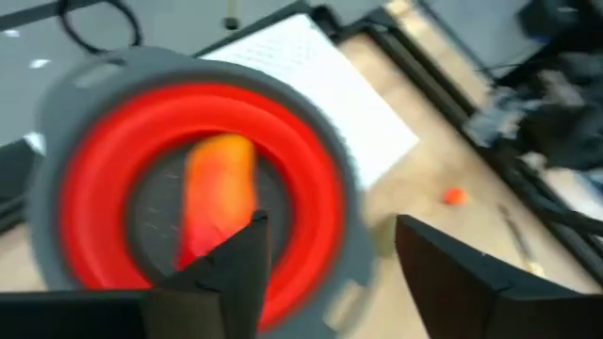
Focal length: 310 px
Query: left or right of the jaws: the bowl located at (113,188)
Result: left
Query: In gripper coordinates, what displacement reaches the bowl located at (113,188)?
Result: 14.4 cm to the left; 2.8 cm down; 9.8 cm forward
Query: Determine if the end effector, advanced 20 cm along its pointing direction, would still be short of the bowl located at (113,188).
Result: no
